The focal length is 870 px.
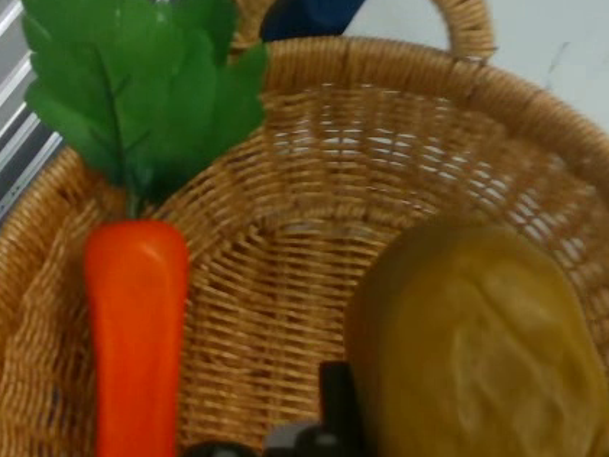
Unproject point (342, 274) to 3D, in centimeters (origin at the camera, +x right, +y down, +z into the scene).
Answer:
(1.7, 2.0, 38.5)

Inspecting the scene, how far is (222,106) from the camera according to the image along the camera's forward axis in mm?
322

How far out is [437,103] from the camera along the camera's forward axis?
1.201ft

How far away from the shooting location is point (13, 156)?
1.369ft

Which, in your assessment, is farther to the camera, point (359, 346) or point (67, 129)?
point (67, 129)

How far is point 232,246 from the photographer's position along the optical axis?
38.5 centimetres

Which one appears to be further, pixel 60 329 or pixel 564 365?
pixel 60 329

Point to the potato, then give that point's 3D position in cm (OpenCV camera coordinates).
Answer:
(483, 379), at (2.8, 2.3, 13.5)

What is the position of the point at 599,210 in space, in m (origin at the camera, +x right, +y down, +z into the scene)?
(0.115, -0.007, 0.343)

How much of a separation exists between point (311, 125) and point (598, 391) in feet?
0.830

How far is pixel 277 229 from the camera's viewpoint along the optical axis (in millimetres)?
391

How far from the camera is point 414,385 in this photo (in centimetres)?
13.7

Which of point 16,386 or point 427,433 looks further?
point 16,386

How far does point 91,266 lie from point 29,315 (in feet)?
0.112

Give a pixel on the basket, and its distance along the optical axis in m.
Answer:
(483,148), 0.370 m

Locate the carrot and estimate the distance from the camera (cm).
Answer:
(133, 368), 31.7 cm

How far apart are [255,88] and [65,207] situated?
0.087 metres

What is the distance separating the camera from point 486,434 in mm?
131

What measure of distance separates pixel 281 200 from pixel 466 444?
10.43 inches

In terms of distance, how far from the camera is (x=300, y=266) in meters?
0.386
